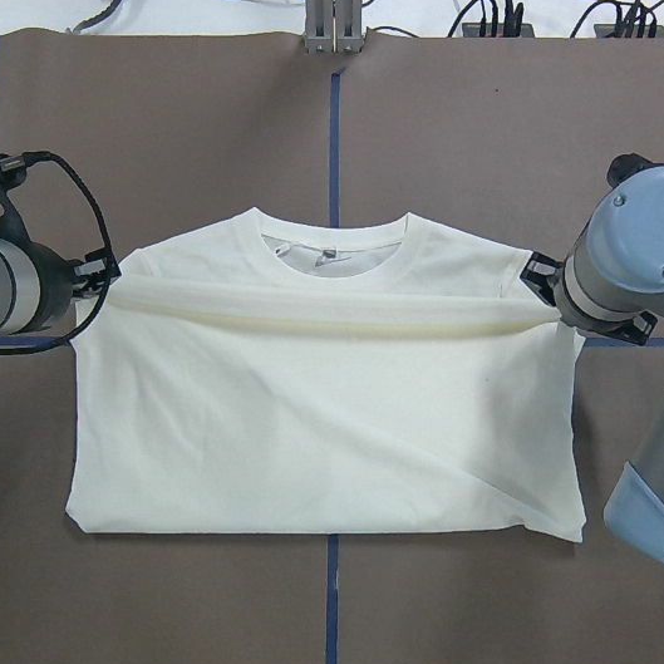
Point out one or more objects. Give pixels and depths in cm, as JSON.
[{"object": "aluminium frame post", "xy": [333, 24], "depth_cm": 99.2}]
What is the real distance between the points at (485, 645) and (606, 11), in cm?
88.9
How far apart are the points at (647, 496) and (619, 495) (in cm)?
2.4
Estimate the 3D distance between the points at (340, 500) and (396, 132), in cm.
44.4
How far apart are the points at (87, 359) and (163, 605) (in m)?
0.259
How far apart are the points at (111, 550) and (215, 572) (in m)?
0.100
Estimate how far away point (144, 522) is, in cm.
81.8
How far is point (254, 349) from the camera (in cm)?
87.8
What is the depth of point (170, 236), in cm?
93.8
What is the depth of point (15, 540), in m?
0.821
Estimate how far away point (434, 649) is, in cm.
79.0
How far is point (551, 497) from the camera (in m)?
0.818
